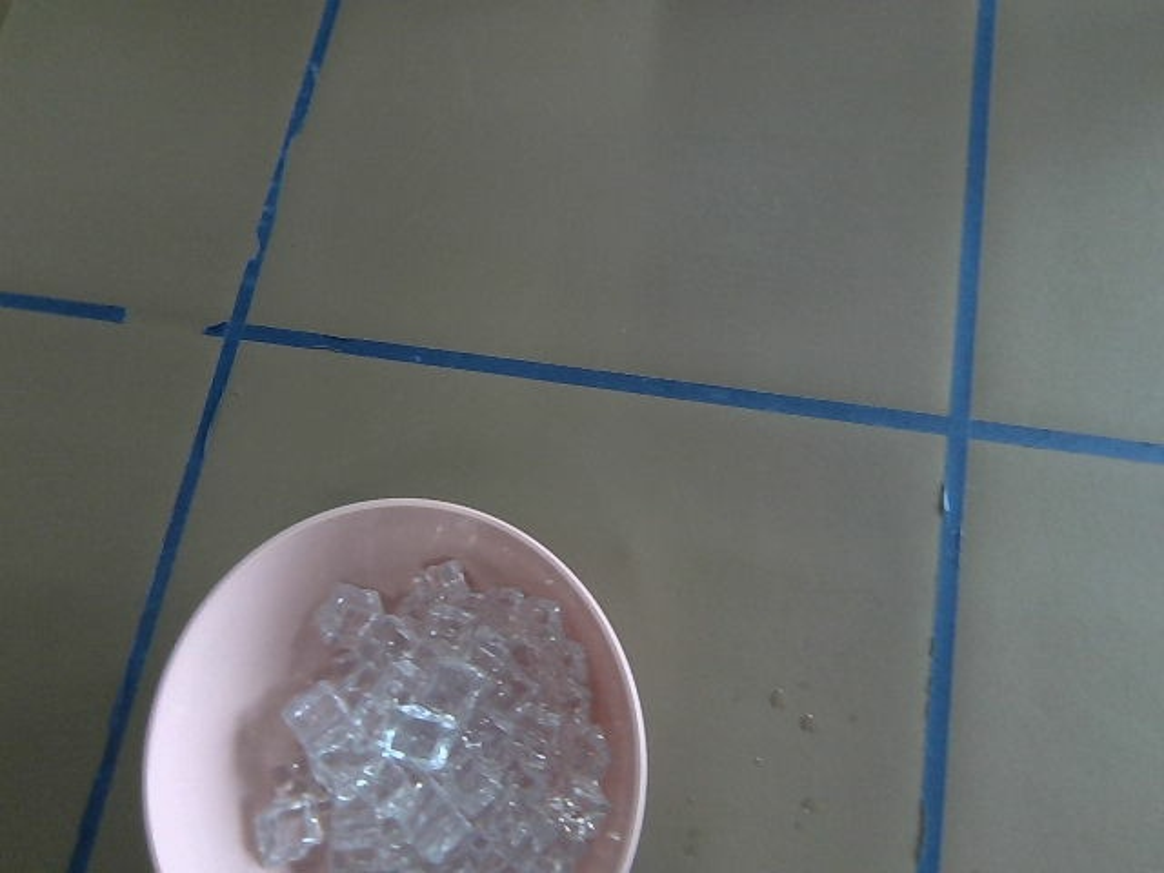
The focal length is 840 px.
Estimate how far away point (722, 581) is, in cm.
42.3
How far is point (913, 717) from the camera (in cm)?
39.7
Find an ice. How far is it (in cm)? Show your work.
Position in the image: (288, 828)
Opposite edges: (254, 839), (319, 820)
Size in pixels = sqrt((319 - 254)**2 + (839 - 820)**2) = 68 px
Physical size ~ 3.1 cm
Depth = focal length * physical size / size in pixels = 840 * 3.1 / 68 = 38.3 cm
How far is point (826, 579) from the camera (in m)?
0.418
